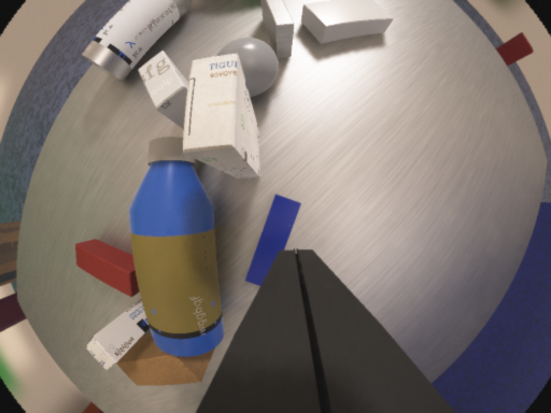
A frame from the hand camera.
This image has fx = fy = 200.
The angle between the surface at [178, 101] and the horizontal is 90°.
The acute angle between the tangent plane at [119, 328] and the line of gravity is 0°.
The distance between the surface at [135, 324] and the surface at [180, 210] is 10.4 cm.
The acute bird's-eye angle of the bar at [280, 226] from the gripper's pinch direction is 70°.
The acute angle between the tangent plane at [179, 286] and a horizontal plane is 30°.
